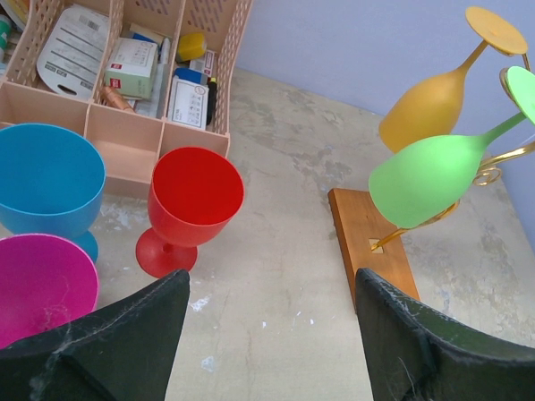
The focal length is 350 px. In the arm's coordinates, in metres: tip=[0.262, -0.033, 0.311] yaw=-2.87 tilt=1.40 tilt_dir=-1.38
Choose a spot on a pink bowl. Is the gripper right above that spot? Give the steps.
Pink bowl: pixel (48, 277)
Spot straight below the gripper: (166, 371)
Offset right in the picture ≈ -0.115 m
Offset up in the picture ≈ 0.049 m
Picture right, in the arm's axes = (cos(yaw), sin(yaw)) = (cos(-2.87), sin(-2.87)) = (-0.963, -0.268)
Picture up, in the arm's axes = (-sin(yaw), cos(yaw)) = (0.268, -0.963)
Move = offset right × picture right + offset up × picture up = -0.115 × (-0.963, -0.268) + 0.049 × (0.268, -0.963) = (0.124, -0.016) m
New position = tip + move = (0.262, -0.033) + (0.124, -0.016) = (0.386, -0.049) m
Length of the move = √(0.124² + (-0.016)²) = 0.125 m
Lined up (within 0.02 m)? 0.125 ≥ 0.02, so no
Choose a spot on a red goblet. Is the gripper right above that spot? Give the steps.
Red goblet: pixel (198, 188)
Spot straight below the gripper: (166, 371)
Offset right in the picture ≈ -0.013 m, after correcting for the viewing angle (in raw pixels, the point is right of the landing spot)
Offset up in the picture ≈ 0.159 m
Picture right, in the arm's axes = (cos(yaw), sin(yaw)) = (cos(-2.87), sin(-2.87)) = (-0.963, -0.268)
Picture up, in the arm's axes = (-sin(yaw), cos(yaw)) = (0.268, -0.963)
Move = offset right × picture right + offset up × picture up = -0.013 × (-0.963, -0.268) + 0.159 × (0.268, -0.963) = (0.055, -0.150) m
New position = tip + move = (0.262, -0.033) + (0.055, -0.150) = (0.317, -0.183) m
Length of the move = √(0.055² + (-0.150)²) = 0.160 m
Lined up (within 0.02 m)? 0.160 ≥ 0.02, so no
